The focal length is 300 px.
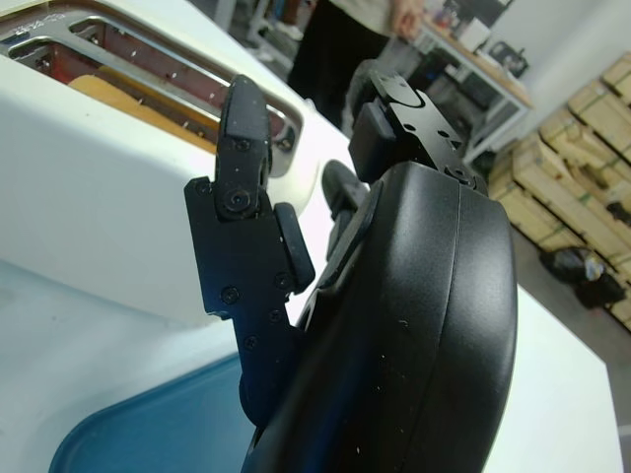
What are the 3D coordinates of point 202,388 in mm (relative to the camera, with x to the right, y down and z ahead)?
(-79, 118, 224)

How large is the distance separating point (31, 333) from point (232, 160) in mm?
225

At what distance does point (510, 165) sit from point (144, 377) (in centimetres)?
327.5

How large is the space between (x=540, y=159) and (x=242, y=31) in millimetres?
2522

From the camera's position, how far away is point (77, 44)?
15.9 cm

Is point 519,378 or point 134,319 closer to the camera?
point 134,319

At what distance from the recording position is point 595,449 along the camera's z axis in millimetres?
407

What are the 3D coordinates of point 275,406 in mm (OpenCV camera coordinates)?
(-7, 39, 66)

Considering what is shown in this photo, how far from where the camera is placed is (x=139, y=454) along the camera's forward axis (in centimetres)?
18.7

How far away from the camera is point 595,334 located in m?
2.40

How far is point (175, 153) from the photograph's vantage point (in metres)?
0.14

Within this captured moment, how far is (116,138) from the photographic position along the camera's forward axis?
0.13 metres

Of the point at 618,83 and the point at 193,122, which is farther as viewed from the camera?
the point at 618,83

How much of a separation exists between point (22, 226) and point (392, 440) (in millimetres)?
227

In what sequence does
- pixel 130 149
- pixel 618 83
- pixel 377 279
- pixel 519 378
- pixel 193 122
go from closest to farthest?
pixel 377 279 → pixel 130 149 → pixel 193 122 → pixel 519 378 → pixel 618 83

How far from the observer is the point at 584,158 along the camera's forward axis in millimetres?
2358

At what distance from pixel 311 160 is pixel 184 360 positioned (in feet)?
0.60

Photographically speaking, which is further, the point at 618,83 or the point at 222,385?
the point at 618,83

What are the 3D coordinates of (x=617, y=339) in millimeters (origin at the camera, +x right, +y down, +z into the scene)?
(2737, 941, 2528)

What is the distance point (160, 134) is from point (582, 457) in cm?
62.1

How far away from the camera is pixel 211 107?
0.18 m

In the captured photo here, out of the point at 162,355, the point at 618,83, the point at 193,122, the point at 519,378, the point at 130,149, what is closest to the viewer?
the point at 130,149

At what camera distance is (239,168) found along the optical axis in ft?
0.26
